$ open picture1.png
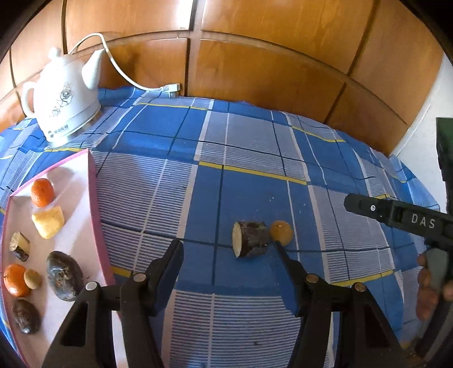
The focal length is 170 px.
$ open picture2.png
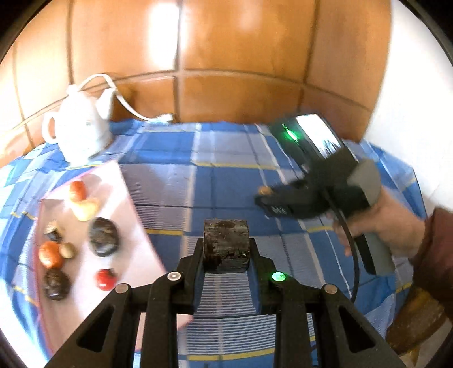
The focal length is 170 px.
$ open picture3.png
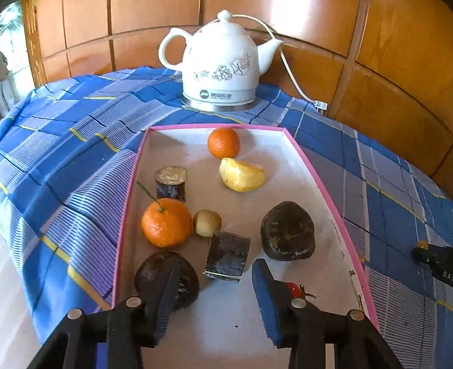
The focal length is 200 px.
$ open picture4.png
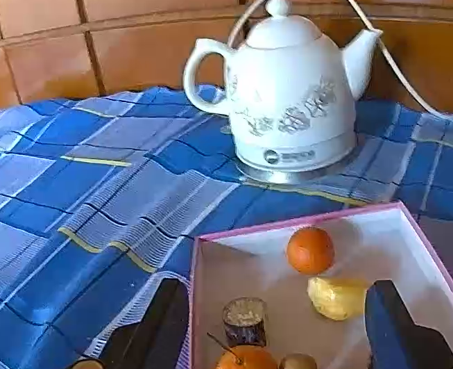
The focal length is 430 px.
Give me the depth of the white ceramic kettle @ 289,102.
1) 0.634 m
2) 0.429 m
2
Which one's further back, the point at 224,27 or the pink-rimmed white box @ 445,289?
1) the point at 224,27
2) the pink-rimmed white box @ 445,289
1
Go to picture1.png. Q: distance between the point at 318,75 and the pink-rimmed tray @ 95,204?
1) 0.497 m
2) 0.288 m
1
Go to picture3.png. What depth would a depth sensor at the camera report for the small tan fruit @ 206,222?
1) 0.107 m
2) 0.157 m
2
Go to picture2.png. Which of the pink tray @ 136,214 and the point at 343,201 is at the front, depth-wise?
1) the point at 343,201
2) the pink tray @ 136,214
1
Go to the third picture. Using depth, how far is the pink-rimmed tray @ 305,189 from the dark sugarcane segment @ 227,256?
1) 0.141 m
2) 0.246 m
1
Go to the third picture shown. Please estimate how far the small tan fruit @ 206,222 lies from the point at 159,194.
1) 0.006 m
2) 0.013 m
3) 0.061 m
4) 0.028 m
3
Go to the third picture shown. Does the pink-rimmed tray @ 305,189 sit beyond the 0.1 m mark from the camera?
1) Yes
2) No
1
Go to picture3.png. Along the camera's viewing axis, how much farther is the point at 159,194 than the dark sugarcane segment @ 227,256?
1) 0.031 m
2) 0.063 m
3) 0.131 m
2
